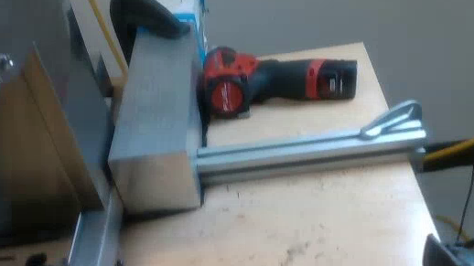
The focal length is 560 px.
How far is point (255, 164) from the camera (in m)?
0.592
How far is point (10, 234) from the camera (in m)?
0.512
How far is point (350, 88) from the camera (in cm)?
68.3
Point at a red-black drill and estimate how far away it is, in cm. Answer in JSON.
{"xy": [238, 79], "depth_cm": 65.9}
